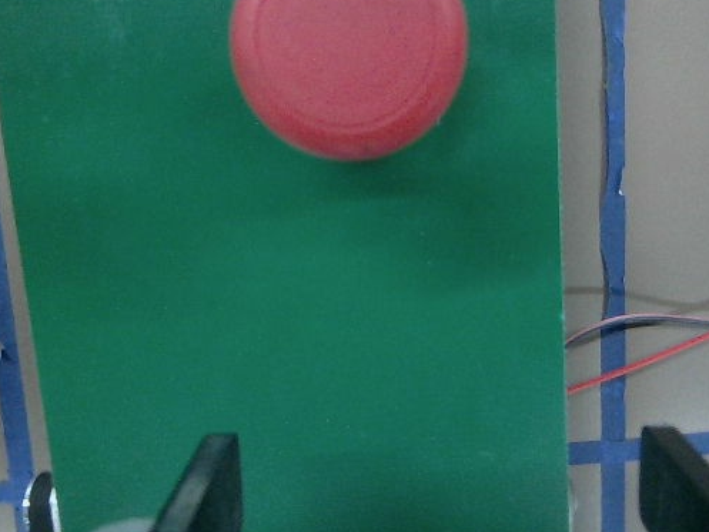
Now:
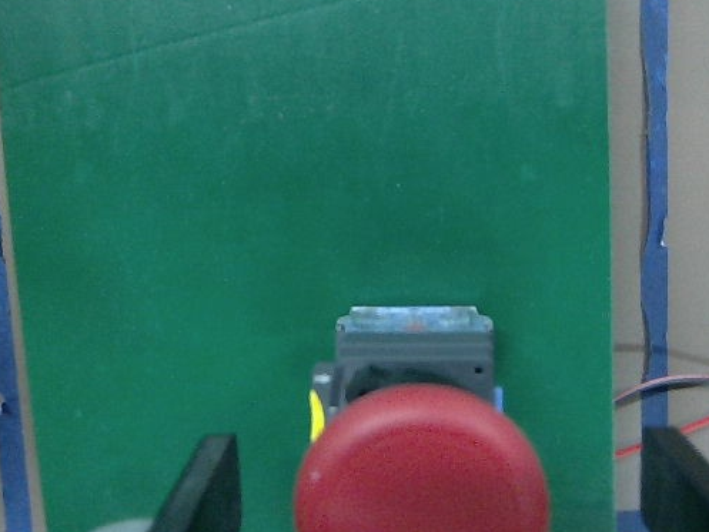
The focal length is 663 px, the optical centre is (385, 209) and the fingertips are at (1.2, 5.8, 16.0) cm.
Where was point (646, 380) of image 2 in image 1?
[605, 318]
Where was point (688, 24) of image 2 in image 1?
out of view
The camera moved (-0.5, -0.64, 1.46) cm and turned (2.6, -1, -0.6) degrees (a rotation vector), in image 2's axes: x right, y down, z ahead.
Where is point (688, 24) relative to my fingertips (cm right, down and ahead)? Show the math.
Same point in image 1: out of view, so can't triangulate
Depth ≈ 23.1 cm
Right of the camera = (x - centre x) × depth / focal length = (688 - 385) × 23.1 / 663 = 10.6 cm
Down from the camera = (y - centre y) × depth / focal length = (24 - 209) × 23.1 / 663 = -6.4 cm
From the fingertips = (right, down, depth) - fingertips = (10.6, -6.4, 23.1) - (1.2, 5.8, 16.0) = (9.4, -12.2, 7.1) cm
Between the fingers? no
